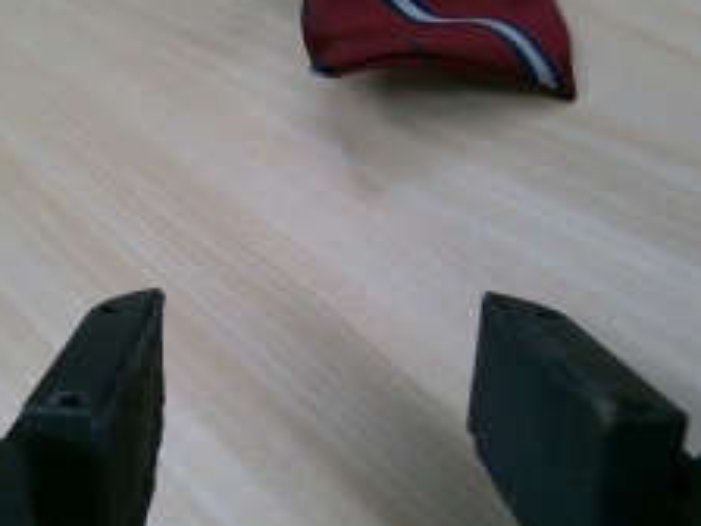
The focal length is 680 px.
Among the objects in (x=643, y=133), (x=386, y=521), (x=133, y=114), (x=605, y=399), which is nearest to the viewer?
(x=605, y=399)

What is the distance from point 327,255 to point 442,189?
0.03m

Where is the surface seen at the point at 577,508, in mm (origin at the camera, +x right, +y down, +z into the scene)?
(24, 27, 77)

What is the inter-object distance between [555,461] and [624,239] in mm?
79

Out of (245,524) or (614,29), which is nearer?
(245,524)

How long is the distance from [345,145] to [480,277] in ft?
0.16

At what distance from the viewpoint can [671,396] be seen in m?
0.14

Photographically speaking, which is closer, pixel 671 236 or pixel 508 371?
pixel 508 371

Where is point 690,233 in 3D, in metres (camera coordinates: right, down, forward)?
(0.067, -0.006, 0.147)

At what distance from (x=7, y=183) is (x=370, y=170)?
0.11 meters

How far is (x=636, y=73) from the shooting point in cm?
16.4

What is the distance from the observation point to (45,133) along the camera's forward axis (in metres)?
0.20

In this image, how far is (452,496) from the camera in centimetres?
13.4

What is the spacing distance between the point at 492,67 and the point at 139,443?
0.11 metres

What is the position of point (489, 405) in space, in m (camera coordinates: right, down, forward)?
(0.019, 0.020, 0.099)

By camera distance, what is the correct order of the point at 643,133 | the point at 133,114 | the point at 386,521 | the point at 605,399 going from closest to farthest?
1. the point at 605,399
2. the point at 386,521
3. the point at 643,133
4. the point at 133,114

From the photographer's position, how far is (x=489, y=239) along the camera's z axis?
6.09 inches

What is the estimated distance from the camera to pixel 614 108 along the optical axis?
162 millimetres

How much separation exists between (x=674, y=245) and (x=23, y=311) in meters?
0.15

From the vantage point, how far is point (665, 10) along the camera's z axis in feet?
0.56

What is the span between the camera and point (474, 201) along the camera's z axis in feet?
0.52

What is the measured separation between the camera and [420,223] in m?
0.16
